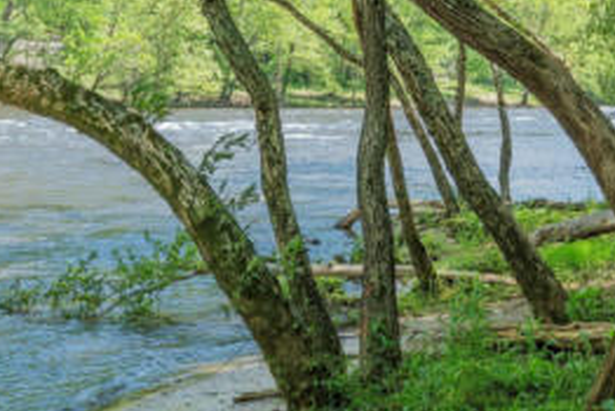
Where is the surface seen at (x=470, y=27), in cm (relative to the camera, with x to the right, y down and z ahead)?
(134, -148, 830)

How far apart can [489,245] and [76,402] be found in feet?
23.4

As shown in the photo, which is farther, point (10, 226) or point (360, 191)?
point (10, 226)

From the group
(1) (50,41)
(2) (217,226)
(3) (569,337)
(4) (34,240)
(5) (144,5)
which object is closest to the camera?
(2) (217,226)

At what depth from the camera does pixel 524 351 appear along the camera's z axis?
694 centimetres

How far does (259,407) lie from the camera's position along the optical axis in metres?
7.27

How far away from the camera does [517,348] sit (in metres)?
6.83

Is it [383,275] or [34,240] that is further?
[34,240]

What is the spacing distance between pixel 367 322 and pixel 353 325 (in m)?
4.44

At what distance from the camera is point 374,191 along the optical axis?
6088 millimetres

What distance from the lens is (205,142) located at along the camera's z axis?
37436mm

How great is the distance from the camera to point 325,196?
2468 centimetres

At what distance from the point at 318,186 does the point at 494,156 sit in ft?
38.0

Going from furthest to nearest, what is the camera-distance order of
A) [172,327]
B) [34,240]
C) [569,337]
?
[34,240] > [172,327] > [569,337]

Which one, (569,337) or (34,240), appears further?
(34,240)

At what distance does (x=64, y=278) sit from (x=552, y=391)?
16.8 feet

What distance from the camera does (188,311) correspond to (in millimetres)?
12233

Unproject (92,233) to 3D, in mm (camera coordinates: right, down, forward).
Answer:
(-4153, 544, 18399)

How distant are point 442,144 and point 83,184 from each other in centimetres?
2000

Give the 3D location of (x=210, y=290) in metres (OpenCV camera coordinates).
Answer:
(-1.39, 1.20, 13.60)

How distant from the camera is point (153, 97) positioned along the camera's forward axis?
556 centimetres

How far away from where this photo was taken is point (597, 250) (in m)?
11.2

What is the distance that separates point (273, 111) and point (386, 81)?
0.73 metres
